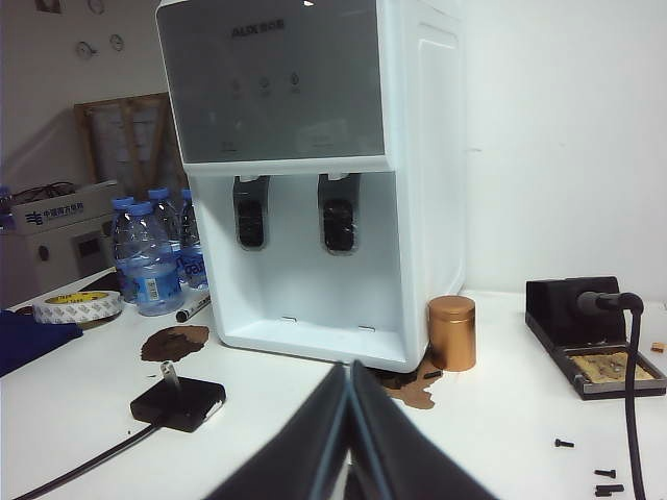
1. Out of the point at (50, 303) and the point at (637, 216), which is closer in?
That would be the point at (637, 216).
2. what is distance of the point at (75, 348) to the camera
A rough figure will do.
Maybe 61 centimetres.
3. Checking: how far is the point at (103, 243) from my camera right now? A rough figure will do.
183 centimetres, roughly.
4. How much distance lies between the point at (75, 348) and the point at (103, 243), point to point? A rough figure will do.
approx 136 centimetres
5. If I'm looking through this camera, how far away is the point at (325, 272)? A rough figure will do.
Estimated at 54 centimetres.
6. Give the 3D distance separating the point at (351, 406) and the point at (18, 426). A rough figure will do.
My estimate is 51 centimetres.
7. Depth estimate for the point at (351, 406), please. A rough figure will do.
The depth is 8 centimetres.
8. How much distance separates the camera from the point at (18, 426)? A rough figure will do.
Looks like 46 centimetres.
